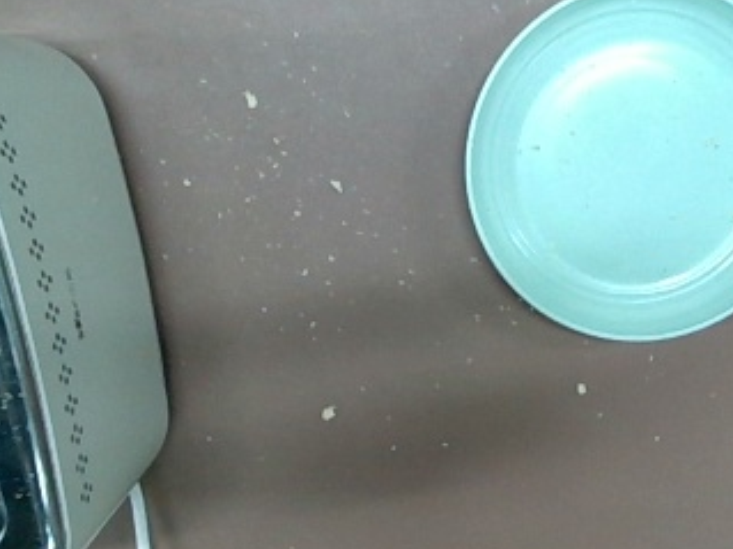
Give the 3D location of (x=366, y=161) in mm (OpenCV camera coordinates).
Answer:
(1, -63, 506)

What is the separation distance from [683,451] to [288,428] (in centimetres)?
24.1

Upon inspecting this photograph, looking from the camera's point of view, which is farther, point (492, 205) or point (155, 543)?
point (155, 543)

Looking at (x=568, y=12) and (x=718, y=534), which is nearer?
(x=568, y=12)

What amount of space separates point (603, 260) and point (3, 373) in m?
0.315

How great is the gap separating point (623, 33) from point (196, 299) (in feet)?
0.928

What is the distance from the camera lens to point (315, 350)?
527 millimetres

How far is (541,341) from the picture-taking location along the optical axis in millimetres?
519

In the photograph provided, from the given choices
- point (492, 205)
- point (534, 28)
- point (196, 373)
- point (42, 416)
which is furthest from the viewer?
point (196, 373)

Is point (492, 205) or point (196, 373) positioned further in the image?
point (196, 373)

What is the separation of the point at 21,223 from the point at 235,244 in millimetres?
166

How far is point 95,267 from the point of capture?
0.430 metres

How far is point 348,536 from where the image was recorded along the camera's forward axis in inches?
21.54

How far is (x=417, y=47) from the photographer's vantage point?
49.3 cm

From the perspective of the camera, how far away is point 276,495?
0.545 metres

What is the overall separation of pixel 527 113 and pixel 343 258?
132 millimetres

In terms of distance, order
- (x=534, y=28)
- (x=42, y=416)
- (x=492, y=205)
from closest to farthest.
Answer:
(x=42, y=416) → (x=534, y=28) → (x=492, y=205)

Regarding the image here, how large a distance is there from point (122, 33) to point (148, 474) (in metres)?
0.253

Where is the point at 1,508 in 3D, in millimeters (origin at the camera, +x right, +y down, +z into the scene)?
(-140, 91, 360)

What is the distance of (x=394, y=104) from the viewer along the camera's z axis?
0.499 m

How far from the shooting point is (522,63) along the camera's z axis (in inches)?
18.86

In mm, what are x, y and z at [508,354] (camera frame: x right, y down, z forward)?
(85, 48, 522)

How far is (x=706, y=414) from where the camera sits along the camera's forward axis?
0.522 meters
